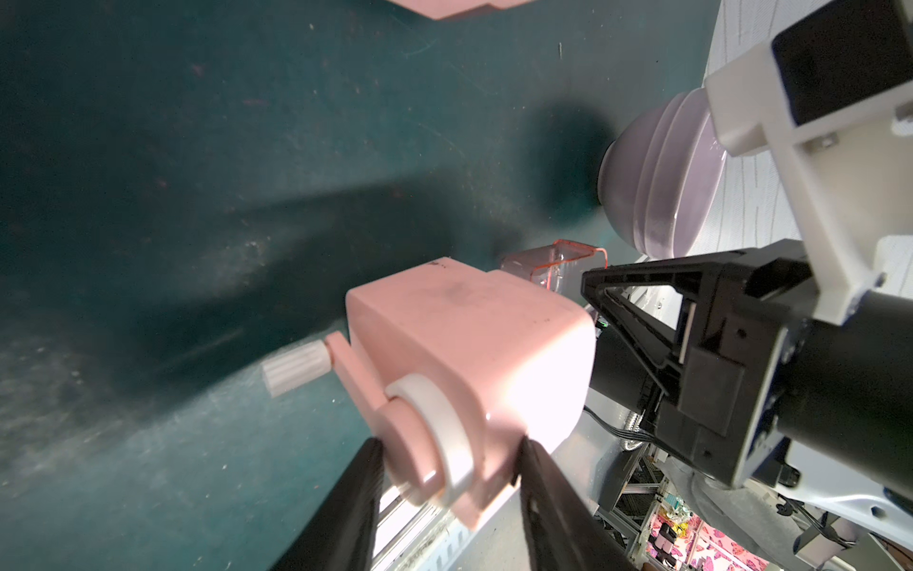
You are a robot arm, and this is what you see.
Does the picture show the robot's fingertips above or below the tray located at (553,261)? below
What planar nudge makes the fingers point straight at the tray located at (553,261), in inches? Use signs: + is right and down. 2.3, -0.5
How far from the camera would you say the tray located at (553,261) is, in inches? 7.3
